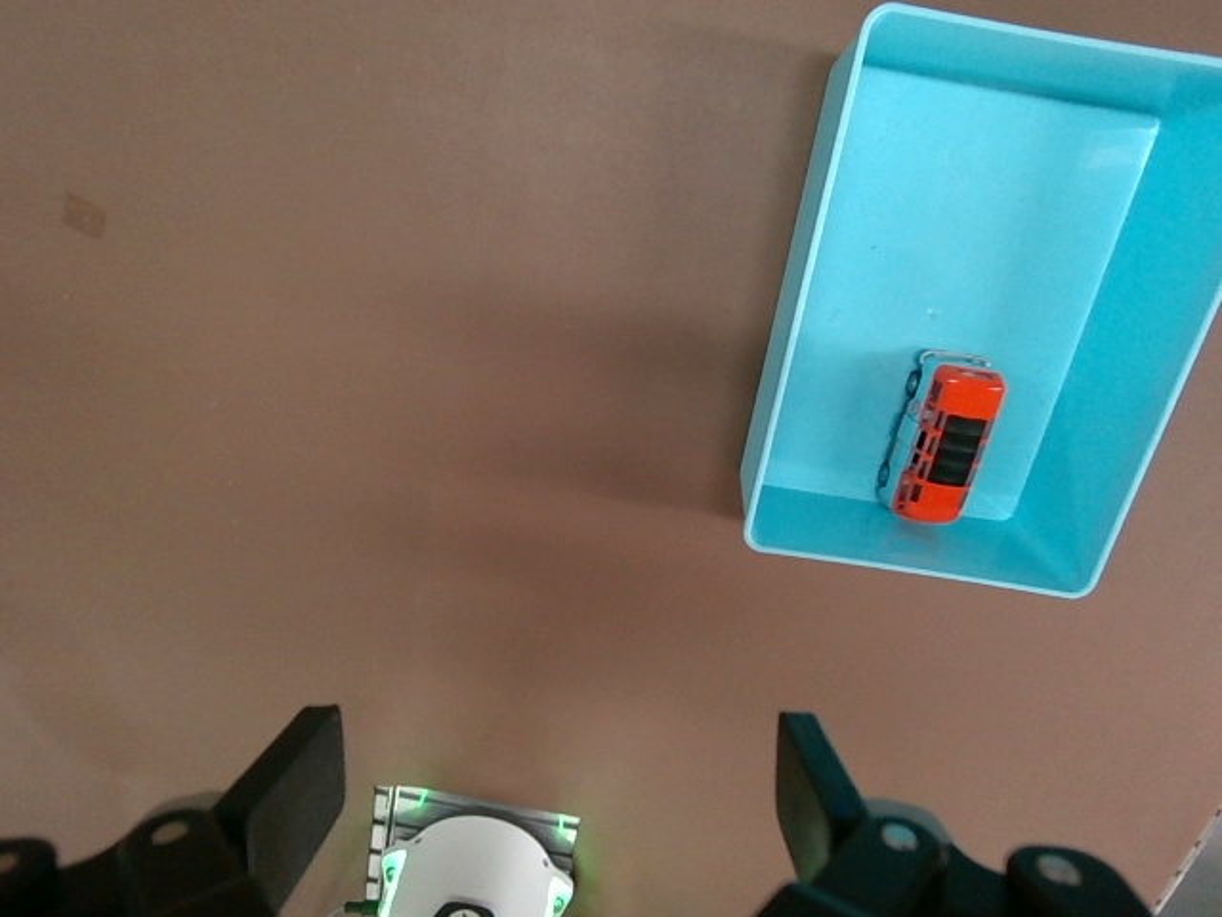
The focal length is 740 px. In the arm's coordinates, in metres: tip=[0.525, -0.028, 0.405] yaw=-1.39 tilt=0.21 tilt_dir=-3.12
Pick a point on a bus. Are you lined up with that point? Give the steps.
Bus: at (948, 446)
Where the gripper would land: (613, 367)
Error right in the picture: about 0.232 m
Error up in the picture: about -0.047 m
Picture right, in the arm's axes = (cos(yaw), sin(yaw)) = (cos(-1.39), sin(-1.39)) = (0.180, -0.984)
Picture up, in the arm's axes = (-sin(yaw), cos(yaw)) = (0.984, 0.180)
Move = error right * picture right + error up * picture up = 0.232 * (0.180, -0.984) + (-0.047) * (0.984, 0.180) = (-0.004, -0.237) m
New position = tip + move = (0.525, -0.028) + (-0.004, -0.237) = (0.521, -0.265) m
Distance to move = sqrt((-0.004)^2 + (-0.237)^2) = 0.237 m
Lined up (within 0.02 m)? 0.237 >= 0.02, so no
